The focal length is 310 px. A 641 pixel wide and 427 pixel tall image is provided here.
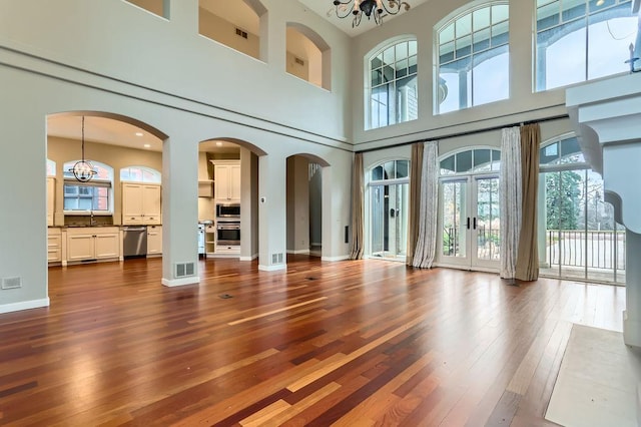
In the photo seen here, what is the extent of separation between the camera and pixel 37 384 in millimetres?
2158

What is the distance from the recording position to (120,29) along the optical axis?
15.3 ft

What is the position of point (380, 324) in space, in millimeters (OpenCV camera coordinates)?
(653, 1213, 3383)

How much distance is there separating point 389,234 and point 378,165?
192 cm

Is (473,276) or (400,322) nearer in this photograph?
(400,322)

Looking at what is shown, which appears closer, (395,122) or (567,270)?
(567,270)

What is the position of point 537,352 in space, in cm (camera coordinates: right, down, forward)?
(188, 120, 268)

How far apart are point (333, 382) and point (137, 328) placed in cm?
231

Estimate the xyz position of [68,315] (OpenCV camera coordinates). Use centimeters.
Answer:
(-302, 122, 370)

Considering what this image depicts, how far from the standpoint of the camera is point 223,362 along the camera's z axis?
2.49 m

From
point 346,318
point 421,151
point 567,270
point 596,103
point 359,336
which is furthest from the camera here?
point 421,151

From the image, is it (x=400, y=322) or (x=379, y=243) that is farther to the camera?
(x=379, y=243)

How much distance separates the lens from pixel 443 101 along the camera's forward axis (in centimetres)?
746

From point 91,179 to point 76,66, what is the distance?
19.1ft

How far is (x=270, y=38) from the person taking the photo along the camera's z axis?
6.68m

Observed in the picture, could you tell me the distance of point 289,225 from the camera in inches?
408

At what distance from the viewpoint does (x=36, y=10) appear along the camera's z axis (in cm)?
397

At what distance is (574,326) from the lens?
324 cm

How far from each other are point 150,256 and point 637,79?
33.7 feet

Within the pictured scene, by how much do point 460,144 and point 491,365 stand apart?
5627 millimetres

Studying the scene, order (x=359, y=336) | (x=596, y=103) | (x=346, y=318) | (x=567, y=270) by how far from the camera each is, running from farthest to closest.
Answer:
(x=567, y=270)
(x=346, y=318)
(x=359, y=336)
(x=596, y=103)

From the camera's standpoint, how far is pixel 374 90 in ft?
29.2

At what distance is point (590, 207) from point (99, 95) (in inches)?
328
